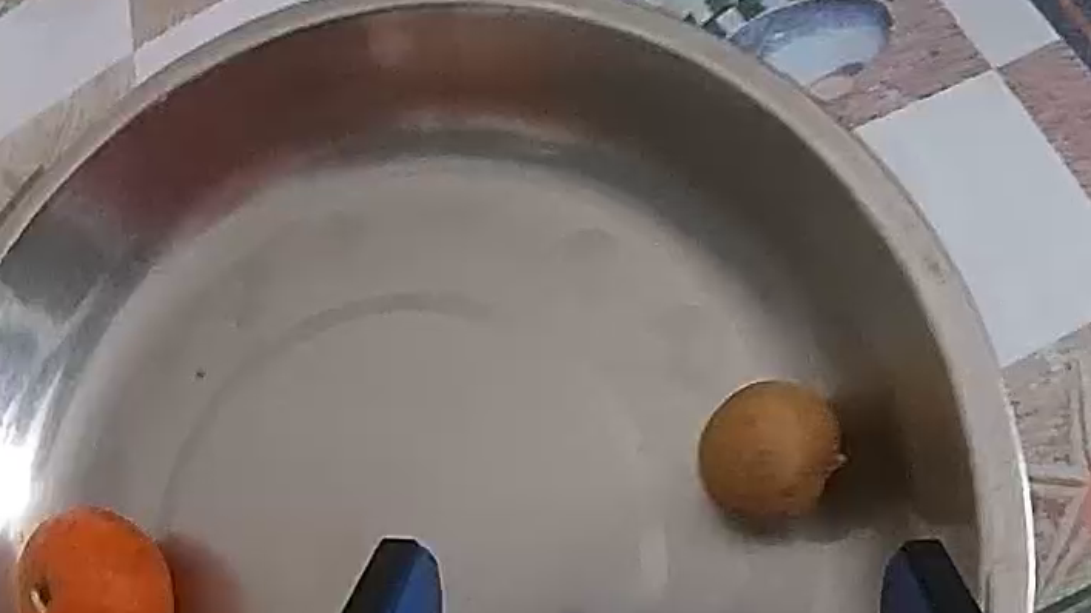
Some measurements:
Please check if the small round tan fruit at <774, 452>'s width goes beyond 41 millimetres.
No
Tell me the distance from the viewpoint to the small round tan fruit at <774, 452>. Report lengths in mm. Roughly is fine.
I'd estimate 158 millimetres.
